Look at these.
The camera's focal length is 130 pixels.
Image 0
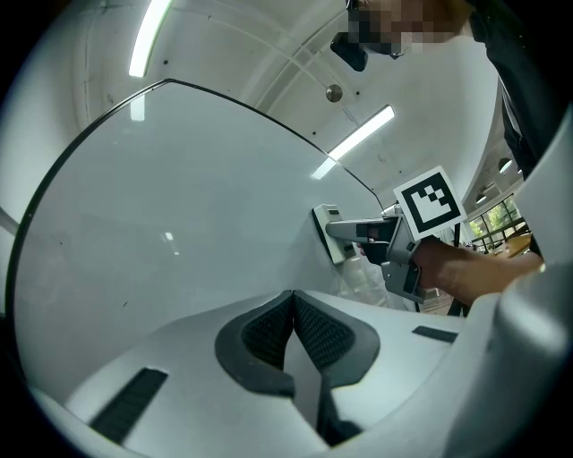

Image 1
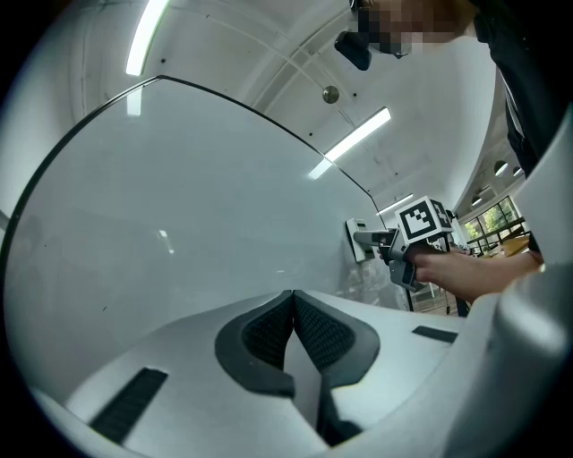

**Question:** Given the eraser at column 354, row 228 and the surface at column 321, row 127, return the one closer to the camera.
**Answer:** the eraser at column 354, row 228

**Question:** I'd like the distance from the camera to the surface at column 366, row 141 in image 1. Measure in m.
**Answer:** approximately 2.412m

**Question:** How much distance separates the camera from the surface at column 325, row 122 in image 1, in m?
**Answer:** approximately 1.977m

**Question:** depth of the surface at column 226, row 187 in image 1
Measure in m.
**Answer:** approximately 0.179m

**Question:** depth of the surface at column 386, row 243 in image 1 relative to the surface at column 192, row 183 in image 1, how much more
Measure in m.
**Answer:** approximately 0.086m

